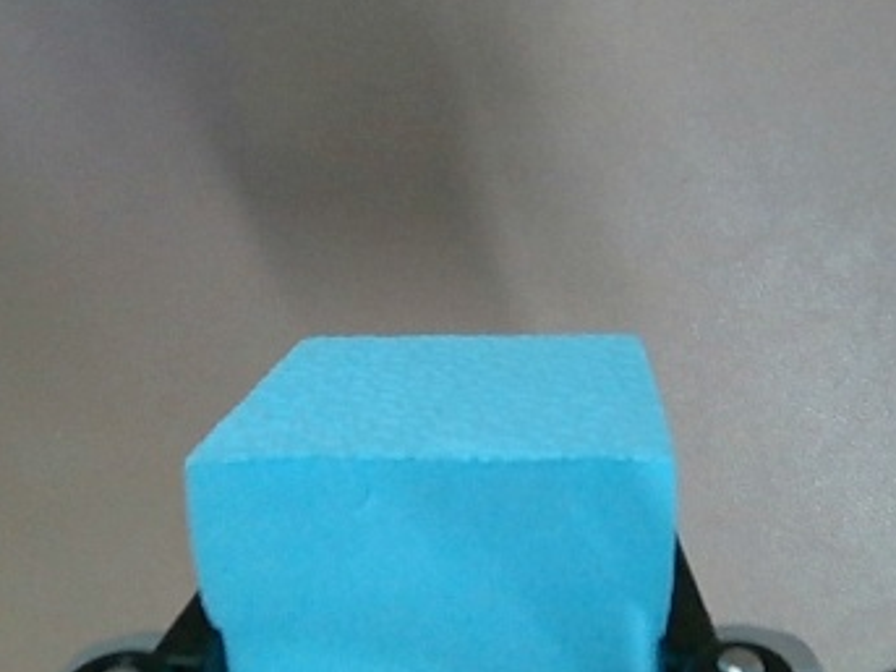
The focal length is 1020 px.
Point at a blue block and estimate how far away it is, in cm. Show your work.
Position in the image: (434, 519)
Edge pixels: (199, 577), (670, 577)
Apparent span = 670 − 199 = 471 px
Real span ≈ 5.5 cm
Depth = focal length × real span ÷ apparent span = 1020 × 5.5 ÷ 471 = 11.9 cm
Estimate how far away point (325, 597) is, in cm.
11.6
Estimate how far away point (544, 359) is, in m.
0.159
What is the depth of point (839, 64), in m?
0.299
